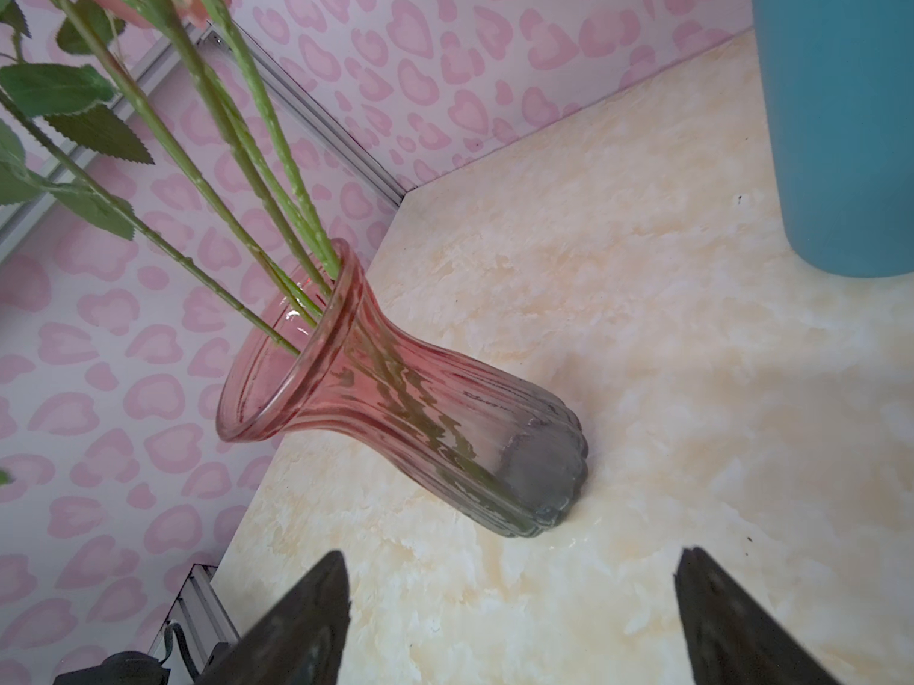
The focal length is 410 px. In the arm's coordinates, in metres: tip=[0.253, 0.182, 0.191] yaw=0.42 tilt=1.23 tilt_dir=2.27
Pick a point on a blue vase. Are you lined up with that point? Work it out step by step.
Blue vase: at (893, 64)
Where the gripper would land if lowered vertically: (726, 630)
Error right in the image ≈ 0.144 m
Error up in the image ≈ 0.150 m
Image right, in the arm's axes = (cos(yaw), sin(yaw)) = (cos(0.42), sin(0.42)) = (0.913, 0.408)
Image up, in the arm's axes = (-sin(yaw), cos(yaw)) = (-0.408, 0.913)
Move = error right × image right + error up × image up = 0.144 × (0.913, 0.408) + 0.150 × (-0.408, 0.913) = (0.070, 0.196) m
Target = tip + move = (0.253, 0.182) + (0.070, 0.196) = (0.323, 0.378) m
Length of the move = √(0.070² + 0.196²) = 0.208 m
Lined up (within 0.02 m)? 0.208 ≥ 0.02, so no
